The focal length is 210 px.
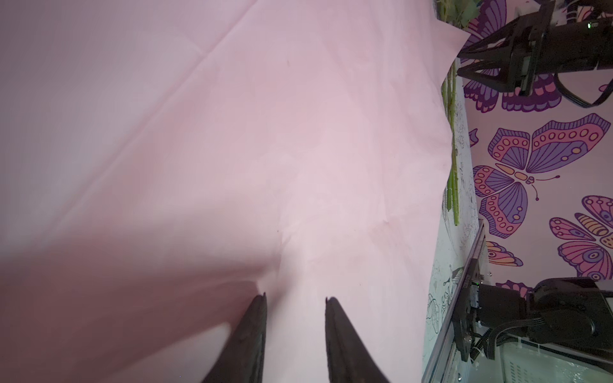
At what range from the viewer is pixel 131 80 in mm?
64

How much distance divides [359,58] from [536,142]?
61.9 centimetres

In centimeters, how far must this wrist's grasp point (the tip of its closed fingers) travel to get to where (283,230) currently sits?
3.3

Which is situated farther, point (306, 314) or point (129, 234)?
point (306, 314)

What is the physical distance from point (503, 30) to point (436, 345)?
0.432 metres

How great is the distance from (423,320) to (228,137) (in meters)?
0.263

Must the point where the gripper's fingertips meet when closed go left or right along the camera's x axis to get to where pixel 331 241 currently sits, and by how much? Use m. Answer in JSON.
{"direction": "right", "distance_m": 0.022}

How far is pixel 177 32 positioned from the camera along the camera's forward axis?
72 mm

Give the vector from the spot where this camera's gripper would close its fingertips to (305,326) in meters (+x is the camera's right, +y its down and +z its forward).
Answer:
(0.006, 0.014, 0.014)

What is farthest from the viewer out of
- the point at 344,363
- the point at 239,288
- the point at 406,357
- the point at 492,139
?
the point at 492,139

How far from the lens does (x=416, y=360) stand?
0.206 meters

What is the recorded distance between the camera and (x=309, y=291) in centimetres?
11.1

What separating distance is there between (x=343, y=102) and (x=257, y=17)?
6.6 centimetres

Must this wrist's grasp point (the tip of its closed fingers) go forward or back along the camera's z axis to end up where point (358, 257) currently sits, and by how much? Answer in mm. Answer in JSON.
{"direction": "forward", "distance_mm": 47}

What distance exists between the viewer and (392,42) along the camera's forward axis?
190mm

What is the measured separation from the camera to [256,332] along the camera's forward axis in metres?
0.073

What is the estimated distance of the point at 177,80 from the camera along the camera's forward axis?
70 millimetres

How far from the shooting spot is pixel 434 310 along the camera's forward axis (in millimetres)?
265

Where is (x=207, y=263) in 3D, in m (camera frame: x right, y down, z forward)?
(-0.031, 0.026, 0.077)

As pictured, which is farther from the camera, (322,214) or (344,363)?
(322,214)

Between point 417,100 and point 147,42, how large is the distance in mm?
243

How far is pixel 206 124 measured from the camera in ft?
0.251

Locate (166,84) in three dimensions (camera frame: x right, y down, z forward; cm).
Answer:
(-4.1, -3.1, 6.9)

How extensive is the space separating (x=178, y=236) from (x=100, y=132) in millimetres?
35

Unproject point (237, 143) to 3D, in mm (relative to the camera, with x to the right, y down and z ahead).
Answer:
(-23, -16, 85)

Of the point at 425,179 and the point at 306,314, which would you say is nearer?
the point at 306,314

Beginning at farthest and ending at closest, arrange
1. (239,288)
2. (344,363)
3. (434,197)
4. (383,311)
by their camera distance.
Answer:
(434,197) → (383,311) → (239,288) → (344,363)
